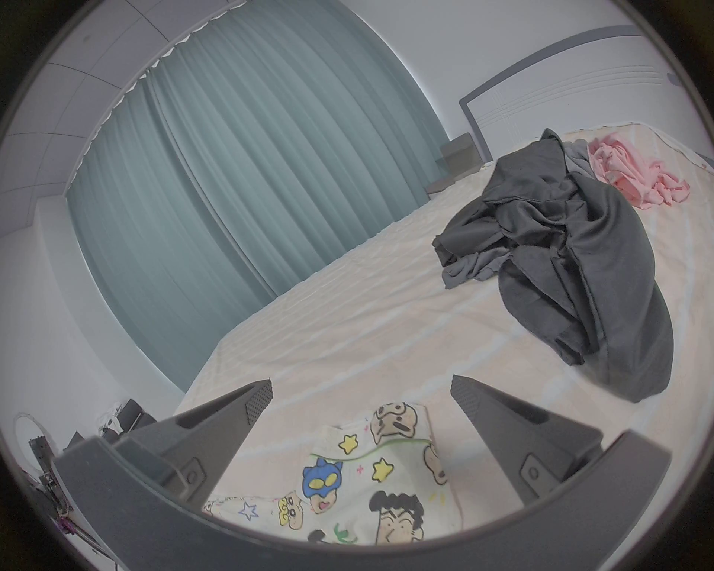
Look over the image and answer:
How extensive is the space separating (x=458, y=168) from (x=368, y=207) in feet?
2.41

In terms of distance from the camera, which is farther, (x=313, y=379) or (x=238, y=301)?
(x=238, y=301)

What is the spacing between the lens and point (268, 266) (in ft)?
4.00

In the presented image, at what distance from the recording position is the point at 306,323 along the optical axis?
48.9cm

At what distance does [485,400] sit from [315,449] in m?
0.20

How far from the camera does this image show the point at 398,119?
1.08m

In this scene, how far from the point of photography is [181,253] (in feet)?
3.55

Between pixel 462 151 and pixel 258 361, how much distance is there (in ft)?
5.10

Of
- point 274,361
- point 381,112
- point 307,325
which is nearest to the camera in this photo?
point 274,361

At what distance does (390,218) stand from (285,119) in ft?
3.15

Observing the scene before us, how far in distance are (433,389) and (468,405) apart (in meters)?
0.11

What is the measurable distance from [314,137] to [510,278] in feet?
4.30

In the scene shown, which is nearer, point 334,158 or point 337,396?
point 337,396

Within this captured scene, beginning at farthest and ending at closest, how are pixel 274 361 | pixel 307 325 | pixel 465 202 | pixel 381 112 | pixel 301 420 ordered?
1. pixel 381 112
2. pixel 465 202
3. pixel 307 325
4. pixel 274 361
5. pixel 301 420

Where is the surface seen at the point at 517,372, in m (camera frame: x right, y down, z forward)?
(0.144, 0.078, 0.131)

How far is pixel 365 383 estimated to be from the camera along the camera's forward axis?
0.23 meters

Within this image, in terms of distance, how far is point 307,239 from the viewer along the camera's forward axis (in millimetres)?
1204

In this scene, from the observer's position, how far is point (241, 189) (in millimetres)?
1037

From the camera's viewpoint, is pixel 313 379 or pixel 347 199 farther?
pixel 347 199

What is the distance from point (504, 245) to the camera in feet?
0.76

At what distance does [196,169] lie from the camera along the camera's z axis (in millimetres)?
924

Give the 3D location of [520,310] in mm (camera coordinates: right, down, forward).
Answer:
(183, 28, 172)

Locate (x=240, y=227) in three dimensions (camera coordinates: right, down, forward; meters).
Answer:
(-0.761, -0.377, 1.107)
